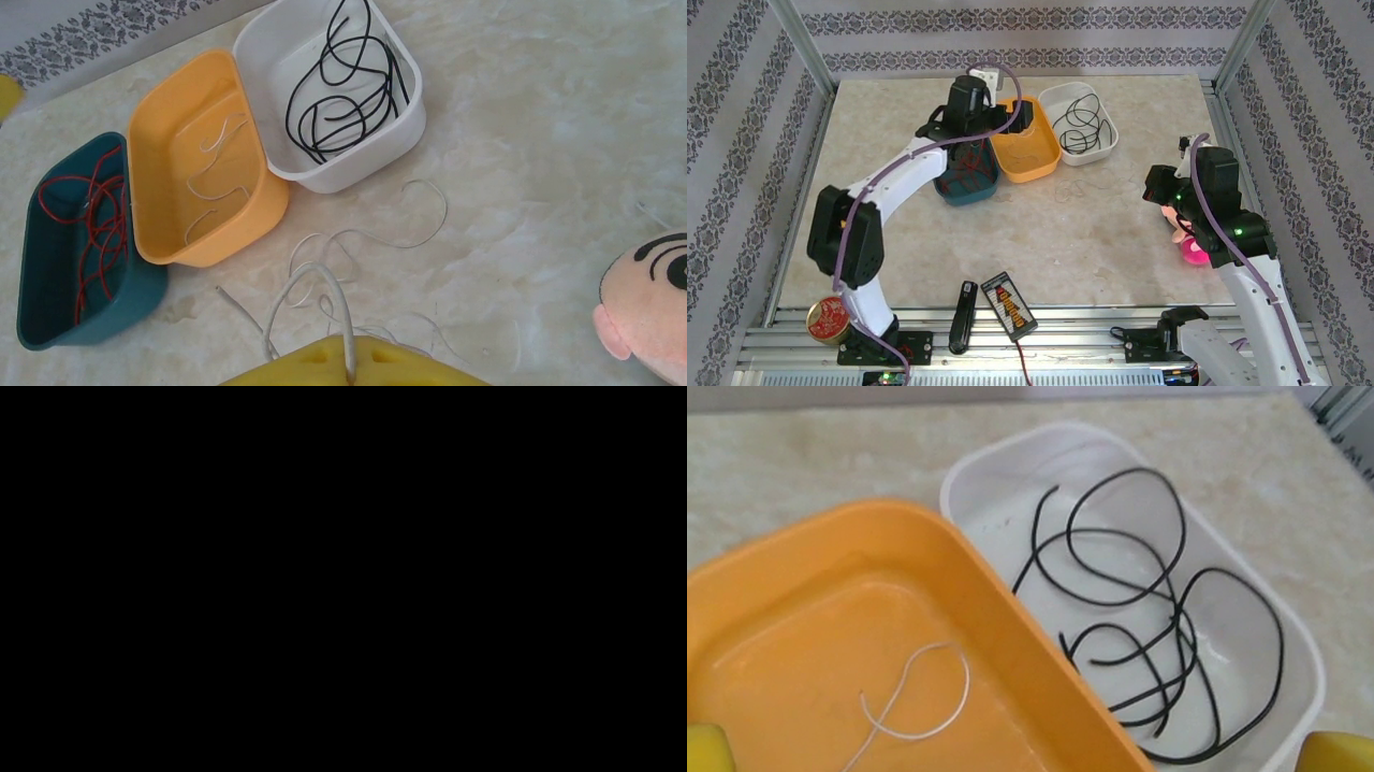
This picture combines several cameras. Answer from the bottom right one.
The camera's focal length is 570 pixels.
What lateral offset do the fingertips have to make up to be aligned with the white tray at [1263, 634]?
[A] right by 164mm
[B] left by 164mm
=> A
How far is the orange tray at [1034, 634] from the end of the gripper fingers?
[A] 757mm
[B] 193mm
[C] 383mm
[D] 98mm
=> B
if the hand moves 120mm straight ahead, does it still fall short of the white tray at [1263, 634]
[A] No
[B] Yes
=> B
